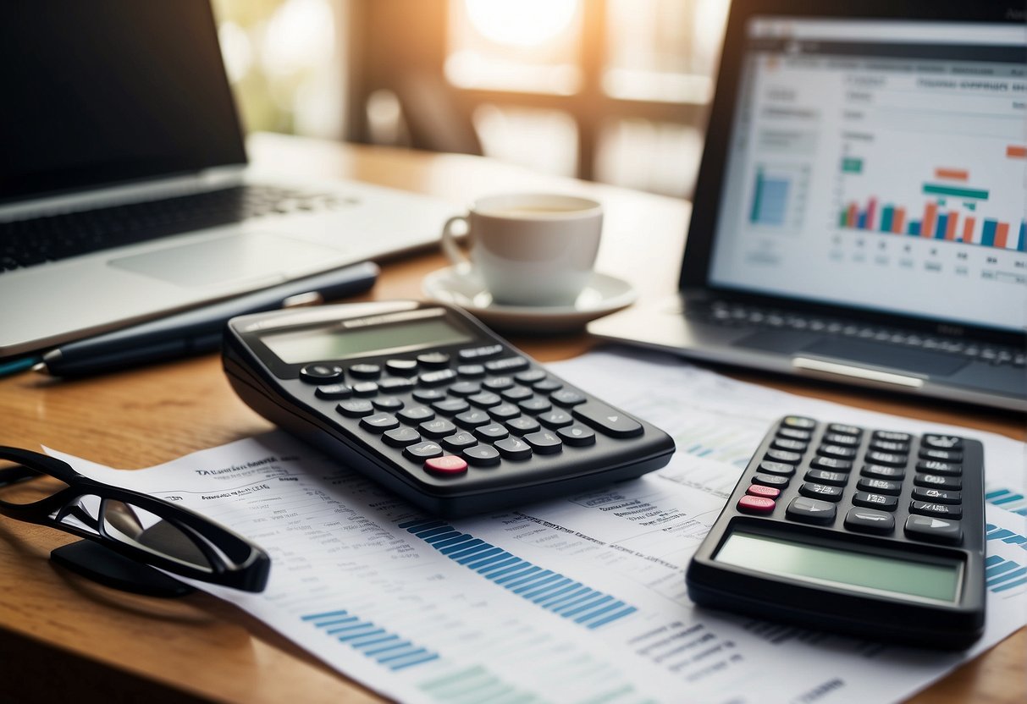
How distant is the calculator display screen seen at (844,568) from the large black calculator seen at (433,405)?
Answer: around 17 centimetres
Between the black pen seen at (198,327) and the calculator keypad seen at (859,479), what's the distance?
Answer: around 31 centimetres
Guess how far the calculator keypad seen at (859,479) is from the lens.
Answer: around 52 centimetres
What's the camera's distance to the black pen seen at (198,327)?
Answer: around 66 centimetres
Depth to the large black calculator seen at (433,405), please.
Answer: around 55 centimetres
Checking: how far is the calculator display screen seen at (844,568) from my camera right now?
Answer: around 47 centimetres
How far is it from the spot at pixel (33,397) over to the spot at pixel (367,429)?
Answer: around 17 centimetres
